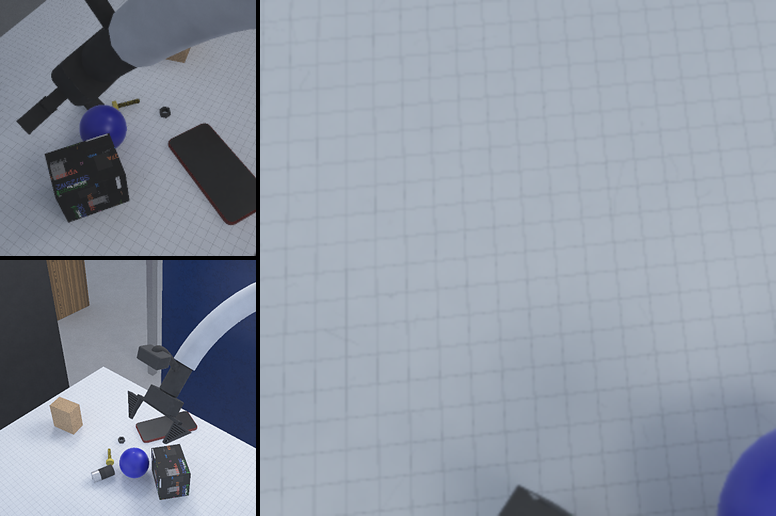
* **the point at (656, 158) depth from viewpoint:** 356 mm
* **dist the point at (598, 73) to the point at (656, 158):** 47 mm
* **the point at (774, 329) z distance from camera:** 324 mm
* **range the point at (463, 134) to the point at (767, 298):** 144 mm
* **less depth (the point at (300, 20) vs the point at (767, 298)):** The point at (767, 298)
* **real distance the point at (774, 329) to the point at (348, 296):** 169 mm
